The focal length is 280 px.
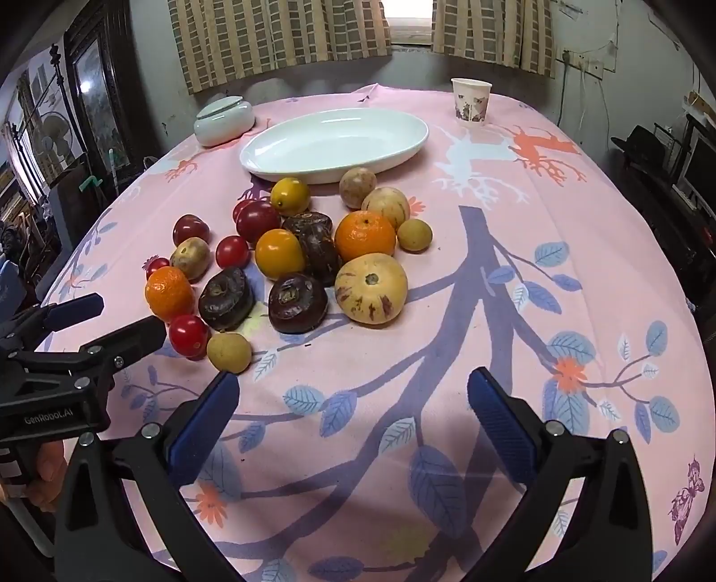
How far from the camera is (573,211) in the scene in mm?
219

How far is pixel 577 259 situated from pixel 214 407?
0.904 ft

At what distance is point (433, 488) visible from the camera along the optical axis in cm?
11.0

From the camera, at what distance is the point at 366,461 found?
0.12m

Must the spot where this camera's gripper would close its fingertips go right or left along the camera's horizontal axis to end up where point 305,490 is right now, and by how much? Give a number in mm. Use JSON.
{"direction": "left", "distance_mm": 27}

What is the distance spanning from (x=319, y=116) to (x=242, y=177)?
18.4cm

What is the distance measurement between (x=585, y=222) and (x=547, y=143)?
0.22 m

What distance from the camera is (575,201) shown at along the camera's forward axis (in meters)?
0.23

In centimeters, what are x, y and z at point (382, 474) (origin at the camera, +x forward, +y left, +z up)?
(11.9, -1.4, -9.4)

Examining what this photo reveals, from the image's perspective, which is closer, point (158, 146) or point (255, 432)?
point (255, 432)

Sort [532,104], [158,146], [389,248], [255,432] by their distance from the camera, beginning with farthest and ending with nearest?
[158,146]
[532,104]
[389,248]
[255,432]

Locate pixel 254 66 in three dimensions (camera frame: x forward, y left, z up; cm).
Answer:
(81.4, 42.3, 95.4)

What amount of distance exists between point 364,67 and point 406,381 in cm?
115.5

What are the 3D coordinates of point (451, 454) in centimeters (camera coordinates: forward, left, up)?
(12.1, -5.1, -8.5)

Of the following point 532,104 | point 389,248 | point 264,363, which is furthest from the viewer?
point 532,104

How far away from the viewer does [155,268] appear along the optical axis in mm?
207

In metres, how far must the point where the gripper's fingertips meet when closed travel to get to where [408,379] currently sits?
0.04

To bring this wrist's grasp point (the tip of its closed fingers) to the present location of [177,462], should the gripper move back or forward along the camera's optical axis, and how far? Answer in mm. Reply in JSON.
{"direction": "back", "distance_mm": 76}

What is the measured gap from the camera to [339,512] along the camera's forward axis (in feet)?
0.35

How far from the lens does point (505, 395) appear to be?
0.08m

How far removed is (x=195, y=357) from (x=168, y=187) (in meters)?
0.36

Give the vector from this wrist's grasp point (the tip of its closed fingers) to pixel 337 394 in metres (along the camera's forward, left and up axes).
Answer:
(0.022, 0.011, -0.022)

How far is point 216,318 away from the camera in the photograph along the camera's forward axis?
0.17m

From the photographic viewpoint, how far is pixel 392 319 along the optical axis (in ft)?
0.59

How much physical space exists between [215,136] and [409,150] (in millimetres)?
427

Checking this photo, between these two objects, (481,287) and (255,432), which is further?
(481,287)

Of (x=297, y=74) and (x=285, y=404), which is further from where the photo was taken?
(x=297, y=74)
